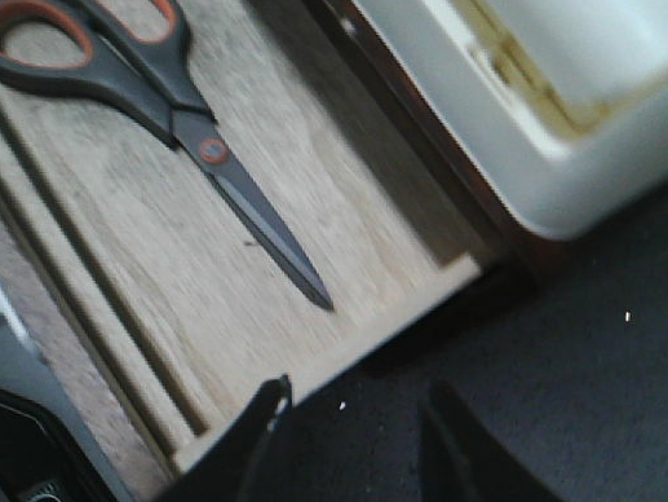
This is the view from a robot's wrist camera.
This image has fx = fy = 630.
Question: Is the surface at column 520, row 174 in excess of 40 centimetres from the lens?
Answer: No.

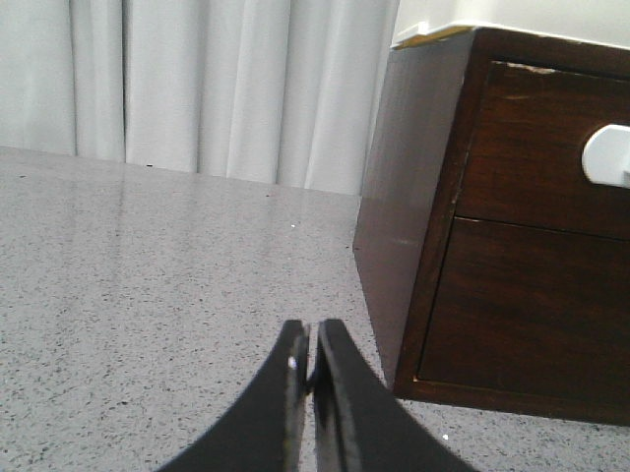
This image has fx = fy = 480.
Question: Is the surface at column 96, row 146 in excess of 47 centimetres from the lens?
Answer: Yes.

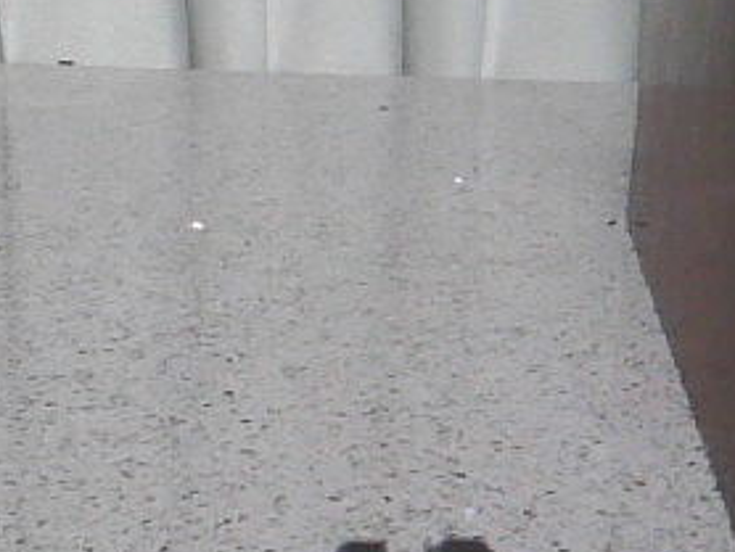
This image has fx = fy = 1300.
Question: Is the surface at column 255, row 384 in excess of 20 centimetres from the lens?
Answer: Yes.

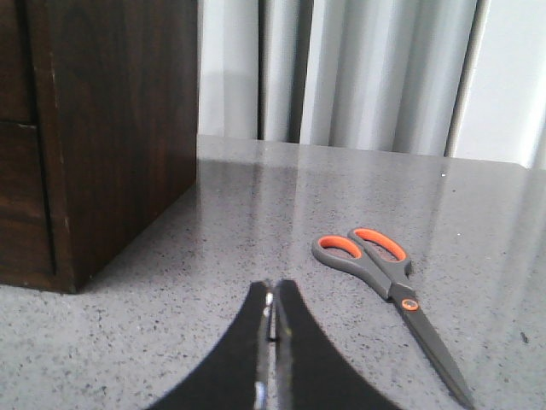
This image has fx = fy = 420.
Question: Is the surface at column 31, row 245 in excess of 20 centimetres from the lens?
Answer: Yes.

